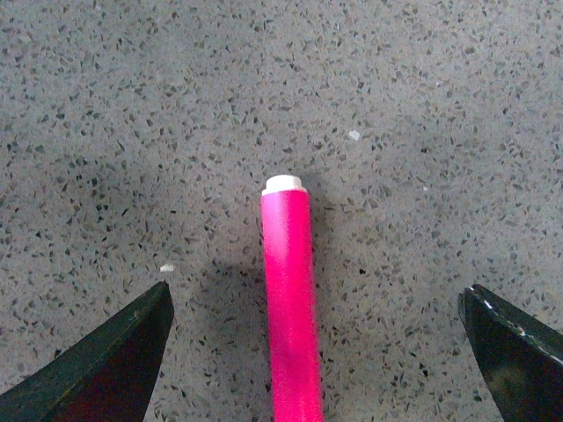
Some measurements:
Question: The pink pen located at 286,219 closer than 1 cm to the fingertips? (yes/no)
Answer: no

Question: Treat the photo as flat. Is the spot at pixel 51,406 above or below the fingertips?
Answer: below

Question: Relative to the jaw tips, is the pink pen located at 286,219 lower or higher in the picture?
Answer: higher

